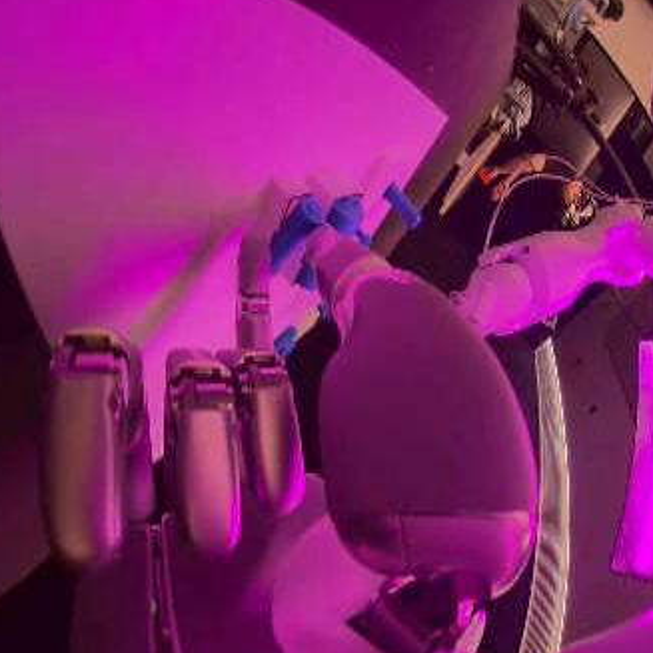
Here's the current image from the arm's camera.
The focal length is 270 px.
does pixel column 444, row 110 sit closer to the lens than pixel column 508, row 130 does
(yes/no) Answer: Yes.
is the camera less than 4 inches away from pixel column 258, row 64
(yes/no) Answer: Yes.
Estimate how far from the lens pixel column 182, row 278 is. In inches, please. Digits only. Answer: 4.6
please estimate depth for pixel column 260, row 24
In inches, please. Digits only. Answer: 2.3
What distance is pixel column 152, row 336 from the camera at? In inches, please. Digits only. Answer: 5.0
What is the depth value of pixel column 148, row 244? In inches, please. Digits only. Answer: 3.4
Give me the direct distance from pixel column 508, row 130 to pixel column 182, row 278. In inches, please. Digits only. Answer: 71.7
